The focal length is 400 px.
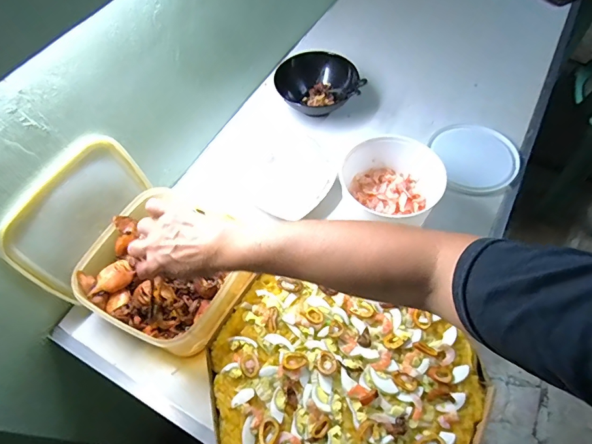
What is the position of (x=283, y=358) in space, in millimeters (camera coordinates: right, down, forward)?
(-17, 182, 535)

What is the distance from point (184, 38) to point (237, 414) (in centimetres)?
57.0

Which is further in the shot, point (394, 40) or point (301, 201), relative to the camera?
point (394, 40)

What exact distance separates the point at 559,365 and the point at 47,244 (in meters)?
0.576

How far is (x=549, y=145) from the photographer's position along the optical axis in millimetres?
1455

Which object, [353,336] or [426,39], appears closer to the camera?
[353,336]

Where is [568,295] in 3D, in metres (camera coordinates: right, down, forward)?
(0.162, 0.044, 0.237)

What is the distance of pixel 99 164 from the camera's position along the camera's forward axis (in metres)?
0.574

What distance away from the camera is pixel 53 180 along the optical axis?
1.714ft

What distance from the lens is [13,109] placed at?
1.468 feet

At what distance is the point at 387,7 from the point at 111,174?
1126 mm

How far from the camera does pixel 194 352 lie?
577 millimetres

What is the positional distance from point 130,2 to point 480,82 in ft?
4.038

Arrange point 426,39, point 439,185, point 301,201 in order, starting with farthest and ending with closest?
1. point 426,39
2. point 301,201
3. point 439,185

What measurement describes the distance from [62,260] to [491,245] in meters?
0.542

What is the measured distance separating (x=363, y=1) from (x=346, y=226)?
1.201 m

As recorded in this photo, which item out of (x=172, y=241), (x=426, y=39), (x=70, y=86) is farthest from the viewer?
(x=426, y=39)

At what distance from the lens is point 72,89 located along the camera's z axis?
50.2 cm

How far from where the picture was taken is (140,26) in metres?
0.557

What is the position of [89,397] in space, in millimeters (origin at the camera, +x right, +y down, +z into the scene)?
(-367, 312, 710)

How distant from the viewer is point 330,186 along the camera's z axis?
28.29 inches

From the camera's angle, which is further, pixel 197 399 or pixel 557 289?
pixel 197 399

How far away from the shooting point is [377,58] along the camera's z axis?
1476 millimetres
